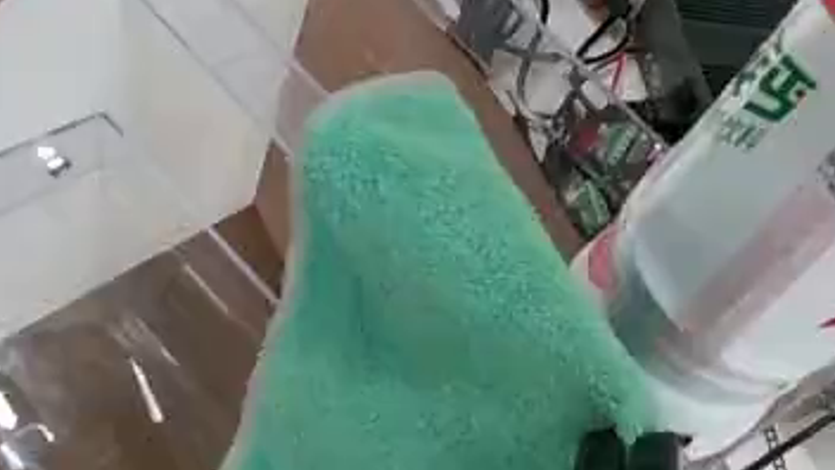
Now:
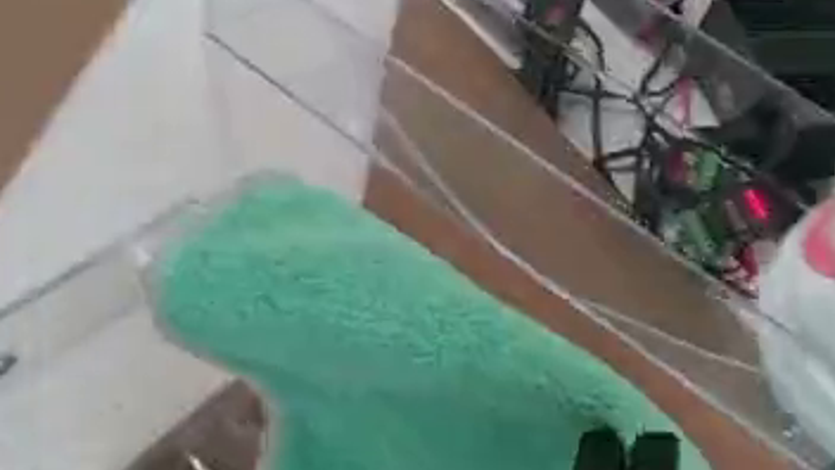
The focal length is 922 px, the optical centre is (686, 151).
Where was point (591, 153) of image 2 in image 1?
[514, 110]
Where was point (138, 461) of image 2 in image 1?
[31, 329]
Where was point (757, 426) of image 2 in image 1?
hidden
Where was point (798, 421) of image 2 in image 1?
hidden
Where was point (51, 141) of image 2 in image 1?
out of view
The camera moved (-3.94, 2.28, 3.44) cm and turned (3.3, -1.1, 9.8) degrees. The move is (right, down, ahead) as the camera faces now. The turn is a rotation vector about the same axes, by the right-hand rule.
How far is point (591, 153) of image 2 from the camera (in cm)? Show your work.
In image 1: (514, 110)
Lens distortion: small
With the camera's turn undone = (514, 110) rotated by (-3.3, 1.1, -9.8) degrees = (532, 191)
Disparity in x = 532 - 591 = -59 px
Pixels from centre = 532 - 686 = -154 px
Depth = (focal length * move right - pixels from centre * move ahead) / disparity = (922 * (-3.94) - (-154) * 3.44) / (-59) = (-3632.68 - (-529.76)) / (-59) = -3102.92 / (-59) = 52.6 cm
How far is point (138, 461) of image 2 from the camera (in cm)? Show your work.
In image 1: (31, 329)
Lens distortion: small
With the camera's turn undone = (31, 329) rotated by (-3.3, 1.1, -9.8) degrees = (91, 490)
Disparity in x = 91 - 138 = -47 px
Pixels from centre = 91 - 686 = -595 px
Depth = (focal length * move right - pixels from centre * move ahead) / disparity = (922 * (-3.94) - (-595) * 3.44) / (-47) = (-3632.68 - (-2046.8)) / (-47) = -1585.88 / (-47) = 33.7 cm
